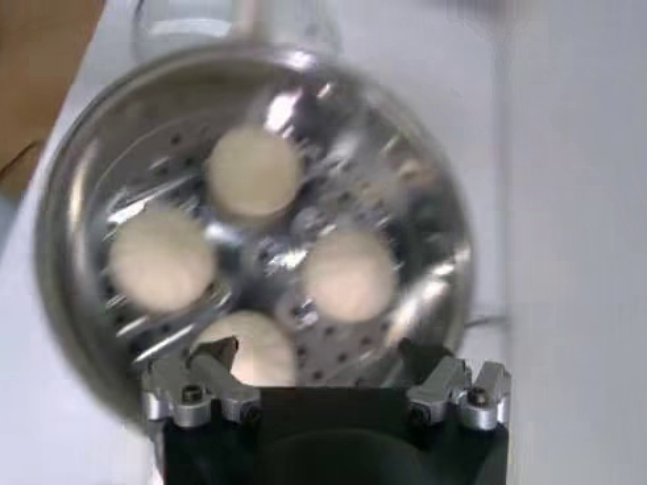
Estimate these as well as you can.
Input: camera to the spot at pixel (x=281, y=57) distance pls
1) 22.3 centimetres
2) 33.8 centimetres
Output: 2
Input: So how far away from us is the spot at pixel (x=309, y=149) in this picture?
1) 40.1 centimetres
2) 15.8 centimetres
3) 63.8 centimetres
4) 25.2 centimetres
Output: 1
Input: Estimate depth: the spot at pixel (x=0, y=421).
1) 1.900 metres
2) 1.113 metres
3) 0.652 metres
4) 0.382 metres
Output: 4
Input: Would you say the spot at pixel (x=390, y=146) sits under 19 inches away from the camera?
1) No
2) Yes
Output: 2
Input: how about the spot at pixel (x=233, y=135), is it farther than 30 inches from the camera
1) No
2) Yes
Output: 1
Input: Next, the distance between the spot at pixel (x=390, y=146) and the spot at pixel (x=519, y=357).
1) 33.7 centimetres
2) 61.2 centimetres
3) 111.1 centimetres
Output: 1
